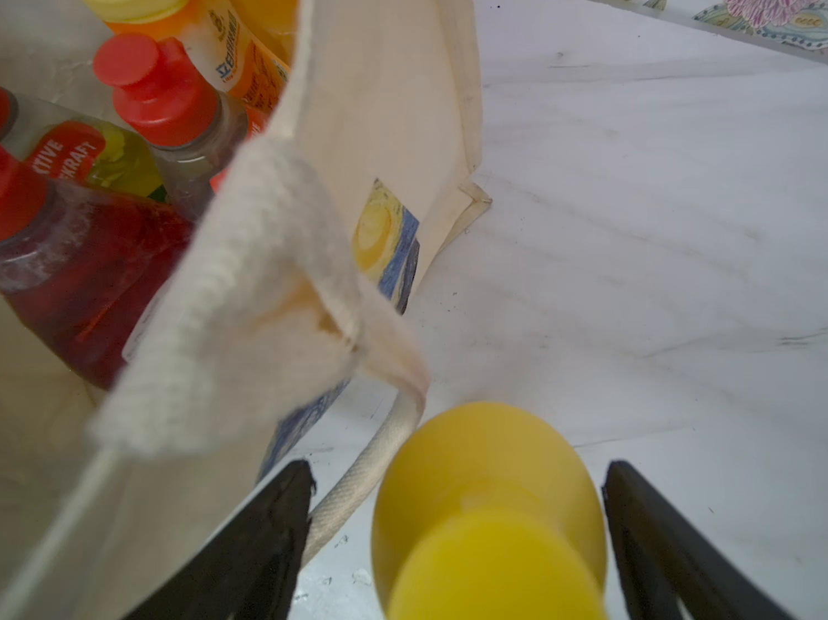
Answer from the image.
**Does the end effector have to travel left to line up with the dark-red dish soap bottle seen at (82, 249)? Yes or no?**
yes

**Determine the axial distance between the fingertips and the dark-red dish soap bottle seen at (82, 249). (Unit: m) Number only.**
0.07

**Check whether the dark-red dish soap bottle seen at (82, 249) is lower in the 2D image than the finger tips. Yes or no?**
no

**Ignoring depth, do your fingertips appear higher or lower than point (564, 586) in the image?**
higher

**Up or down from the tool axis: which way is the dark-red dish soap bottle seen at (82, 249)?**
up

